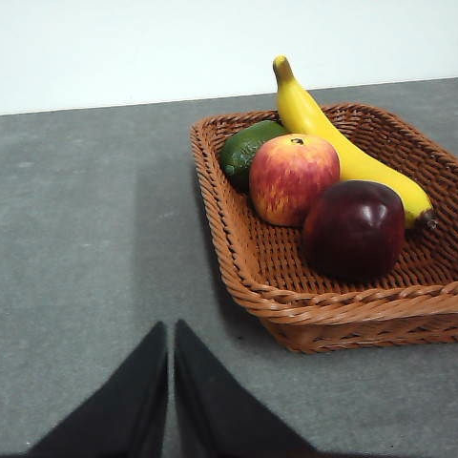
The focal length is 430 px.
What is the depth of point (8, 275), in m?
0.340
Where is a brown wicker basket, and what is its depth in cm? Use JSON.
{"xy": [313, 312], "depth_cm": 20.7}
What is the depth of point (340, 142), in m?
0.375
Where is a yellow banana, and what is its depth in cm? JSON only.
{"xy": [301, 114], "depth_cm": 39.4}
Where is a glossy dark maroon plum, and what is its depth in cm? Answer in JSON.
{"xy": [353, 224], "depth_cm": 26.4}
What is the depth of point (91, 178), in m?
0.480
